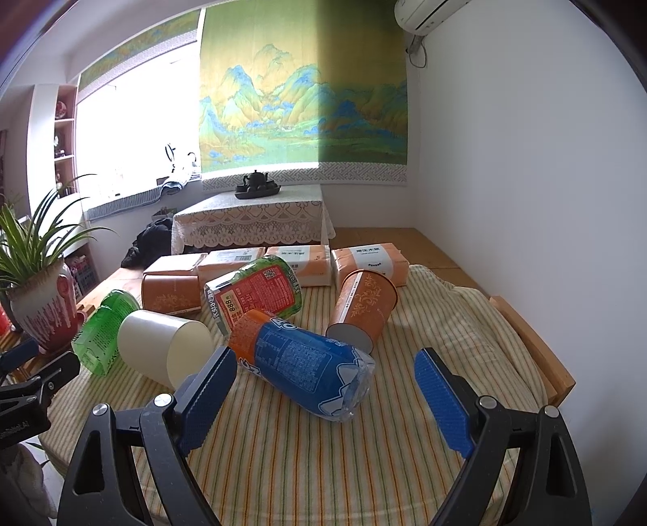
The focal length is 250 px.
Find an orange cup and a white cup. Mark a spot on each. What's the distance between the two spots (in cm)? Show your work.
Orange cup: pixel (367, 300), depth ≈ 26.4 cm
White cup: pixel (165, 347), depth ≈ 18.0 cm
Offset in the image plane ≈ 18.8 cm
Depth offset = 26.4 - 18.0 = 8.4 cm
Straight-line distance = √(offset in the image plane² + depth offset²) = √(18.8² + 8.4²) = 20.6 cm
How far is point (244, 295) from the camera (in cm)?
25.6
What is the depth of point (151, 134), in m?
1.481
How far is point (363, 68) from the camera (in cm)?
122.4
